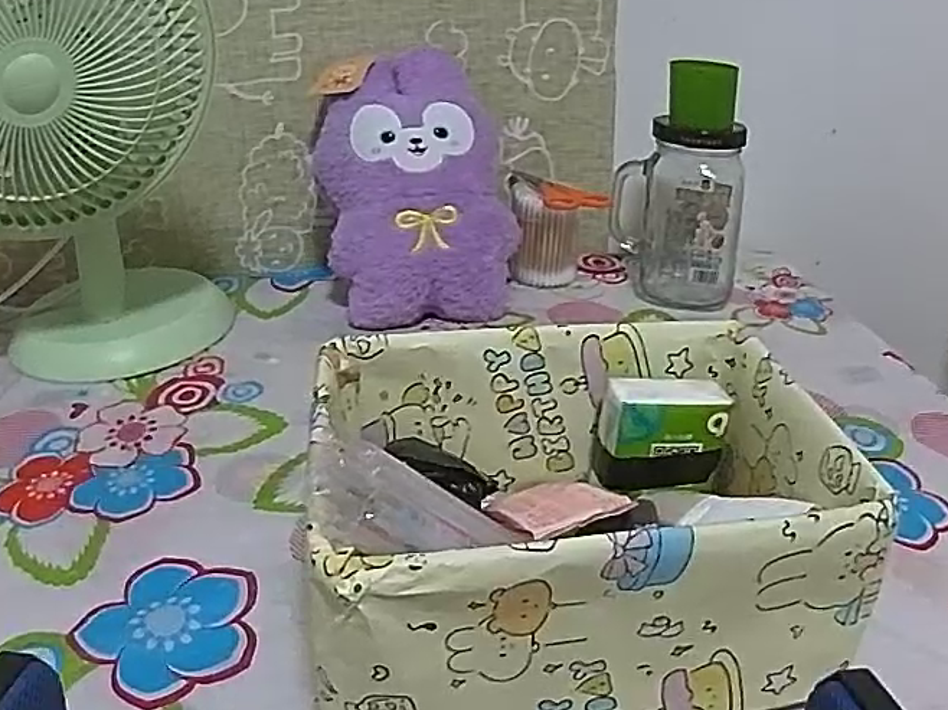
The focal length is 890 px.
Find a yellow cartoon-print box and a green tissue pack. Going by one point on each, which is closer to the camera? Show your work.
Yellow cartoon-print box: at (585, 627), depth ≈ 27.3 cm
Green tissue pack: at (663, 428), depth ≈ 37.2 cm
Compare the depths: 27.3 < 37.2
Closer to the camera: yellow cartoon-print box
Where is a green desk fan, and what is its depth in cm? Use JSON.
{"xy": [52, 137], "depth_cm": 45.9}
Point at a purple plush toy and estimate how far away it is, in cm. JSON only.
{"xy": [415, 209], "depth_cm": 61.5}
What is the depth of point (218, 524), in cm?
43.3
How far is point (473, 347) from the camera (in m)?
0.385
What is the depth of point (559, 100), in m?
0.717
